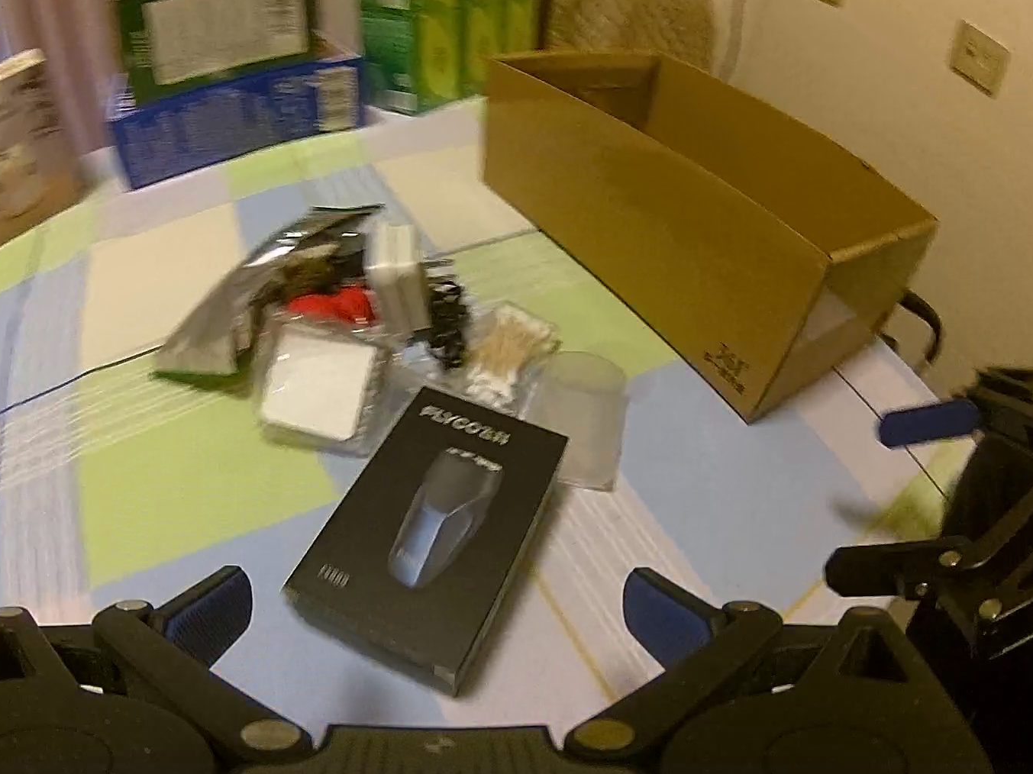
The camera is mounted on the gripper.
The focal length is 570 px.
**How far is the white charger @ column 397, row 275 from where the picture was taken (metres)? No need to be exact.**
0.33

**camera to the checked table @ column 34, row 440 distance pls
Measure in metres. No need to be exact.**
0.32

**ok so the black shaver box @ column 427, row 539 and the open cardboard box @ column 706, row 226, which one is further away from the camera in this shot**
open cardboard box

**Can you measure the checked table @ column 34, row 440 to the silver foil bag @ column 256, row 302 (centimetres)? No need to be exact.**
18

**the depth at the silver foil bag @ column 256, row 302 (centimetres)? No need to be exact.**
34

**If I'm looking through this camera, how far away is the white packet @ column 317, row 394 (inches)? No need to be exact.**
12

